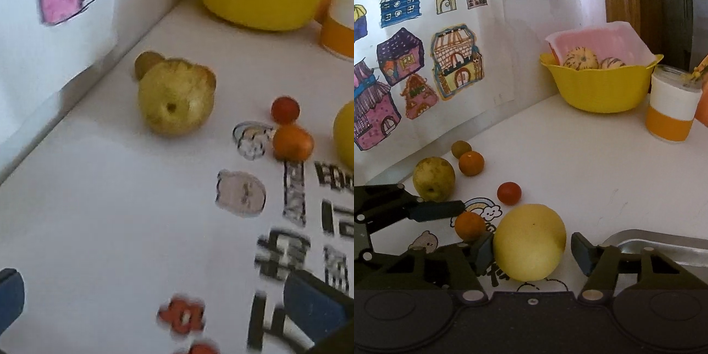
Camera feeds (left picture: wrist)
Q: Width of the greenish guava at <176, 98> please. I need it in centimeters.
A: Probably around 5.0 centimeters.
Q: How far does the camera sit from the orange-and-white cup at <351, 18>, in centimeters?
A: That's 45.9 centimeters.
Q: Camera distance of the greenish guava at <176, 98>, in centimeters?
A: The depth is 25.3 centimeters.
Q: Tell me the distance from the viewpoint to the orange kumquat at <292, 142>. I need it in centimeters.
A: That's 27.3 centimeters.
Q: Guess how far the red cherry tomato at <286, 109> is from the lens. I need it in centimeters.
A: 31.9 centimeters from the camera.
